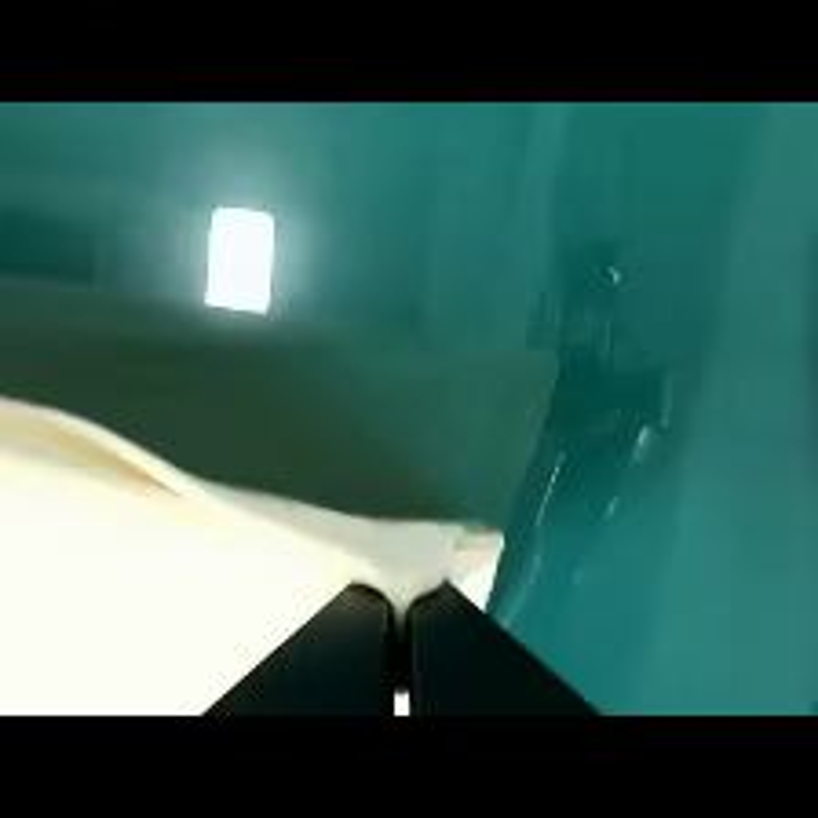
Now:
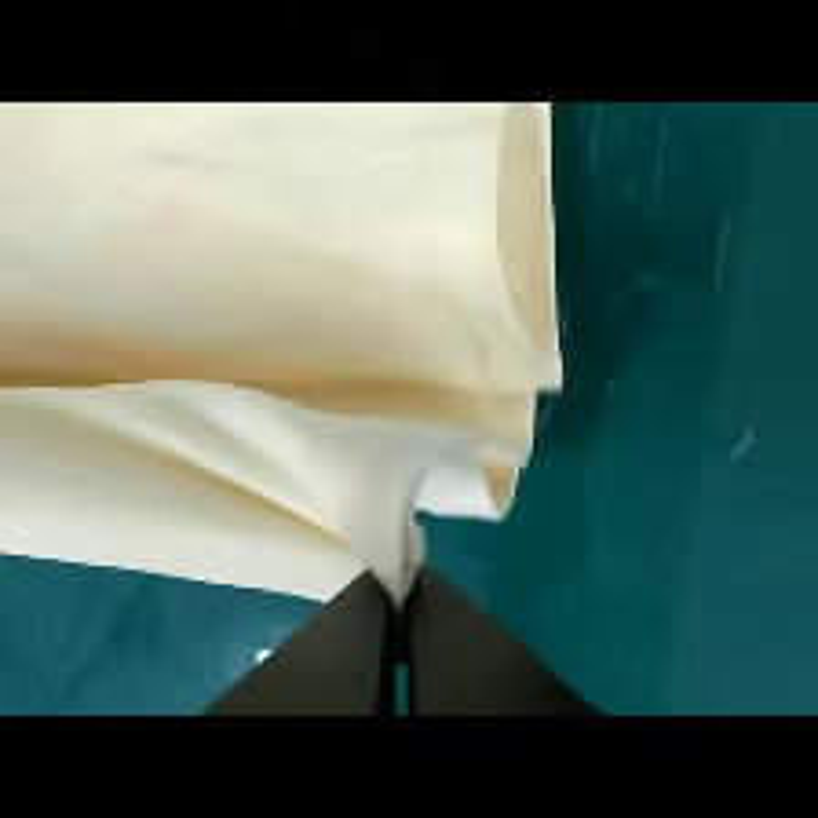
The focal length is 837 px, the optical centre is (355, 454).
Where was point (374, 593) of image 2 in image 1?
on the gripper
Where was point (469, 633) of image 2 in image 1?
on the gripper
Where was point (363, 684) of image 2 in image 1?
on the gripper
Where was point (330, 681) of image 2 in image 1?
on the gripper
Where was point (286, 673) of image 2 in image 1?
on the gripper
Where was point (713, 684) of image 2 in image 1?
out of view
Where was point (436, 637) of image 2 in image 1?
on the gripper
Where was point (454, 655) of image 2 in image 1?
on the gripper
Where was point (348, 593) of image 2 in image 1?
on the gripper
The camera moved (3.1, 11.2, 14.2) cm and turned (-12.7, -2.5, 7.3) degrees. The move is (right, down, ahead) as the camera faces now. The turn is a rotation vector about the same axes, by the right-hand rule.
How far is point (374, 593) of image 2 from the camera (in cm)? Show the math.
In image 1: it moves with the camera, so can't triangulate
Estimated depth ≈ 14.5 cm
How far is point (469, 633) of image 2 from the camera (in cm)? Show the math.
In image 1: it moves with the camera, so can't triangulate
Estimated depth ≈ 12.7 cm
